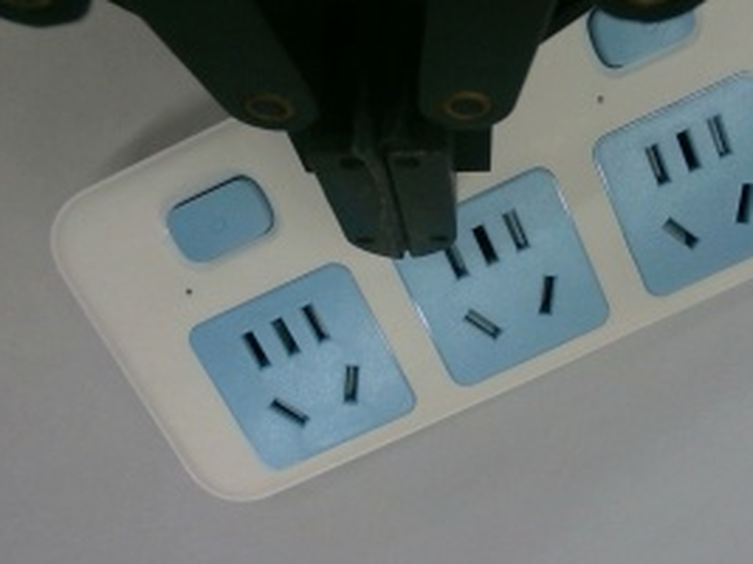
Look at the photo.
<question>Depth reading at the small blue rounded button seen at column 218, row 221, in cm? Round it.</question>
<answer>11</answer>
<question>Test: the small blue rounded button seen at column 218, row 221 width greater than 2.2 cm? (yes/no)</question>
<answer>No</answer>
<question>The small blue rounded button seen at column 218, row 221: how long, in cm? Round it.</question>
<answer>2</answer>
